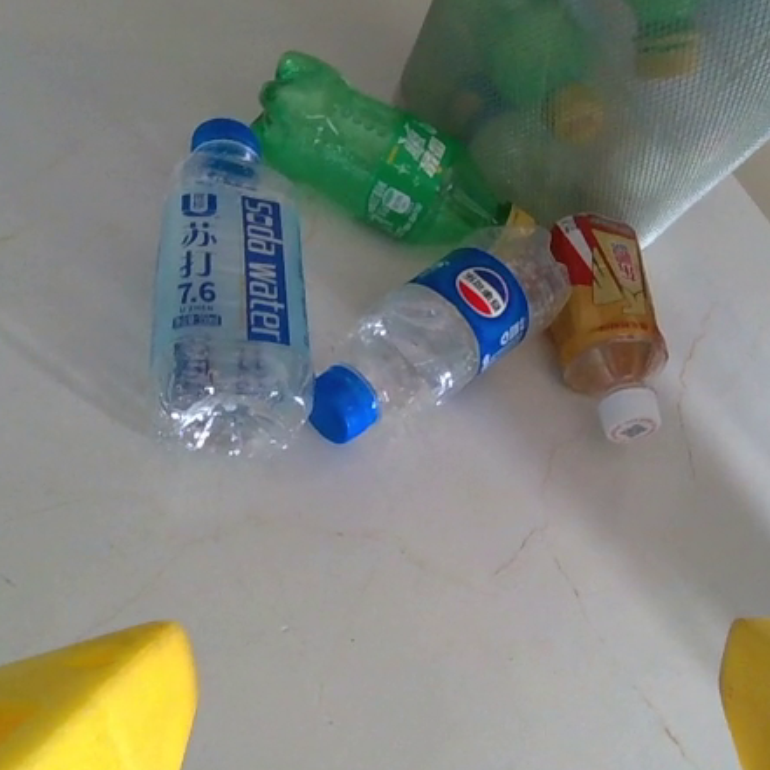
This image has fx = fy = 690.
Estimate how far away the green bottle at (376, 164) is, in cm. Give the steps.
Actual span ≈ 5.8 cm
Opposite edges: (349, 212), (407, 114)
Apparent span = √((407 − 349)² + (212 − 114)²) = 114 px
Depth = focal length × actual span ÷ apparent span = 690 × 5.8 ÷ 114 = 35.1 cm
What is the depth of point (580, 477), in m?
0.36
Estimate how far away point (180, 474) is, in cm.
26.6
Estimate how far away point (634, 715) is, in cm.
30.3
